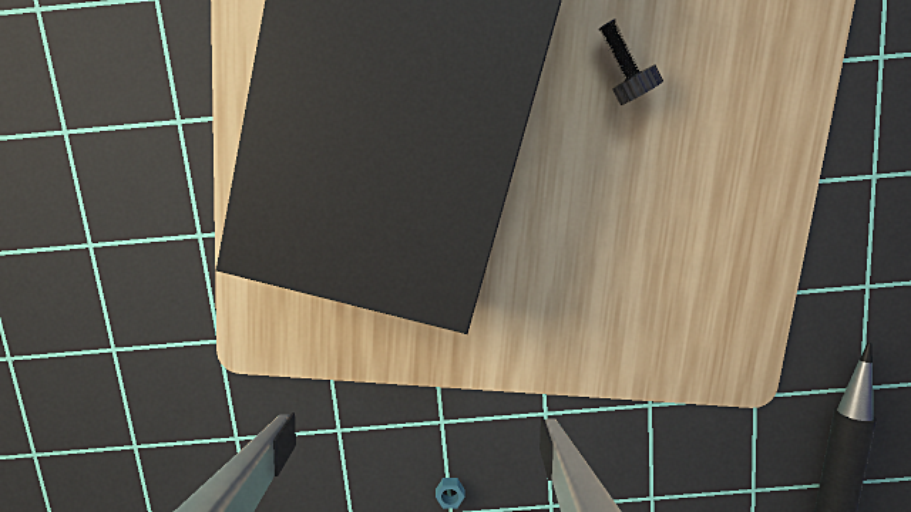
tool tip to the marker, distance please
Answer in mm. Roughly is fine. About 232 millimetres.
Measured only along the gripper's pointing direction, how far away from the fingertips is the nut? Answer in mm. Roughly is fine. About 116 millimetres.
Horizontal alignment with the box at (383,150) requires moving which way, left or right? Left.
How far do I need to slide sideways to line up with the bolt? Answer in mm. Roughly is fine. Right: 82 millimetres.
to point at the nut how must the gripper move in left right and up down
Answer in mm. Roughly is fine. Right: 6 millimetres, down: 101 millimetres.
